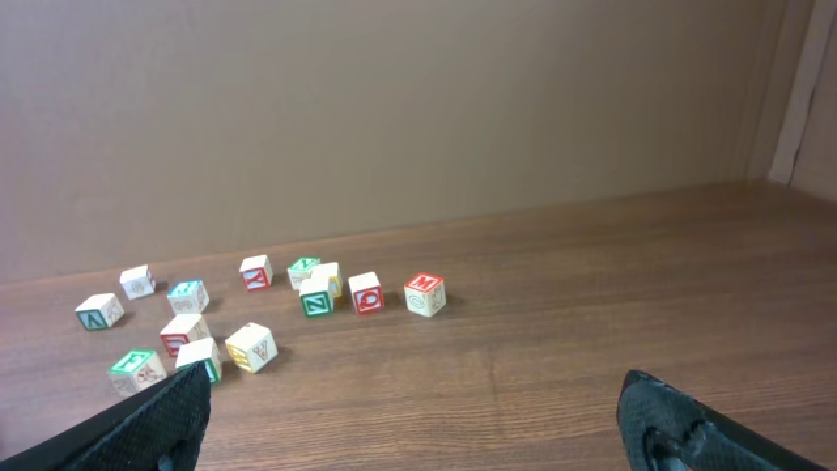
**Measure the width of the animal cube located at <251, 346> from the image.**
~42 mm

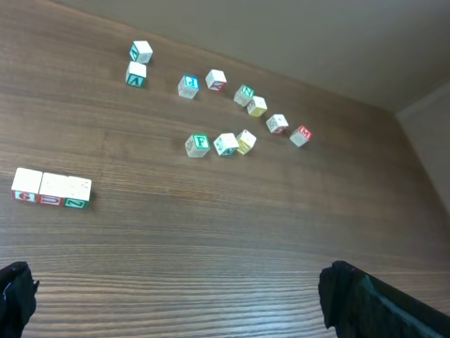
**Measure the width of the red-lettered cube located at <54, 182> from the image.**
~31 mm

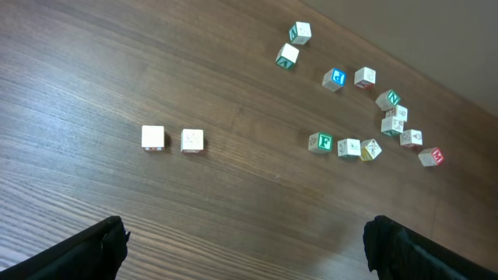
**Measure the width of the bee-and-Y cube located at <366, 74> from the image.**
~40 mm

